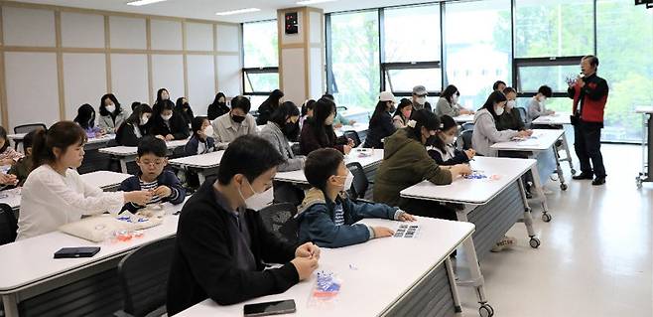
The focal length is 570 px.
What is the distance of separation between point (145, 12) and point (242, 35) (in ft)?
10.2

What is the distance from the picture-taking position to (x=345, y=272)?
7.45 feet

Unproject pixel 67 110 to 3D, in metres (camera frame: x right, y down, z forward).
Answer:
(-4.86, -0.90, 10.72)

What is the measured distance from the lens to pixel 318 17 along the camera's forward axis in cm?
1182

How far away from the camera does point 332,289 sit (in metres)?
2.08

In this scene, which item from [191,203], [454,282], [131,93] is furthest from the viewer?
[131,93]

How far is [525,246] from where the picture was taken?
4.88 m

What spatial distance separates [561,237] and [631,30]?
6.42 meters

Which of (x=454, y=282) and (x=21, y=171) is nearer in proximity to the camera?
(x=454, y=282)

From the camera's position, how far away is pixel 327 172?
2684mm

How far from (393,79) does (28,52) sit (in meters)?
6.97

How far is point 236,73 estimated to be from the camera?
14.2 m

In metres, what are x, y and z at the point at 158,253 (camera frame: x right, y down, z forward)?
(-0.72, 0.41, 2.45)

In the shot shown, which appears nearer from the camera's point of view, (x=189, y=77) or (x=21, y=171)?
(x=21, y=171)

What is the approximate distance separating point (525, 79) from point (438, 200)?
7881 millimetres

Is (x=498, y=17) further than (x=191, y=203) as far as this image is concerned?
Yes

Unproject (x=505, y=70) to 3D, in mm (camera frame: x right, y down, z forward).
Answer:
(3443, -1698, 10961)

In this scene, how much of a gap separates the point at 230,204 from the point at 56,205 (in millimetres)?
1585

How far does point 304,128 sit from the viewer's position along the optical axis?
5406mm

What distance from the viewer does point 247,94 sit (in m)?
14.3

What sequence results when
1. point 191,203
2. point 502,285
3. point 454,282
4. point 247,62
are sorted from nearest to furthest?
1. point 191,203
2. point 454,282
3. point 502,285
4. point 247,62

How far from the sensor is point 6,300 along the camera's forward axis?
233 cm

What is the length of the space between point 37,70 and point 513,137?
329 inches
